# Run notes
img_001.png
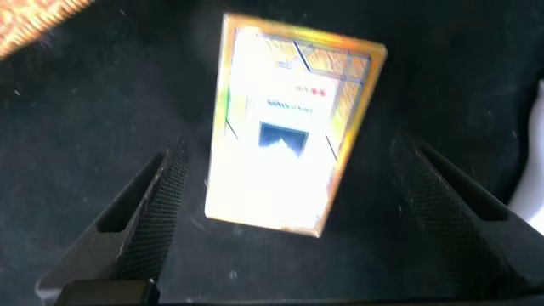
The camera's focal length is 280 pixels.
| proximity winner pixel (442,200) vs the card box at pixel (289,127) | pixel (442,200) |
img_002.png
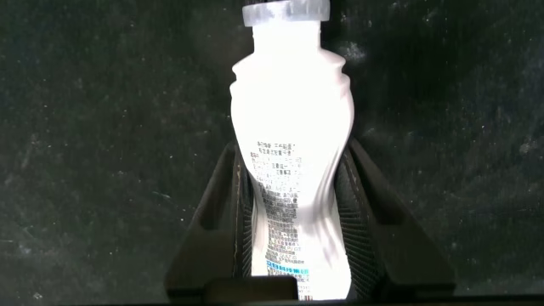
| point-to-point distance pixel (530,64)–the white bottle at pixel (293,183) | 0.102 m |
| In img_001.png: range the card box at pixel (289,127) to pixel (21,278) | 0.230 m |
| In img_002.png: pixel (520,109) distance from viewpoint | 0.113 m |
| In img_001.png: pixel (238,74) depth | 0.107 m |
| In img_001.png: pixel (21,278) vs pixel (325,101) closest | pixel (325,101) |
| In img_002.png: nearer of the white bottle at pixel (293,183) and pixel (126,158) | the white bottle at pixel (293,183) |
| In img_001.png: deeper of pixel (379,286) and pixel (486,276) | pixel (379,286) |
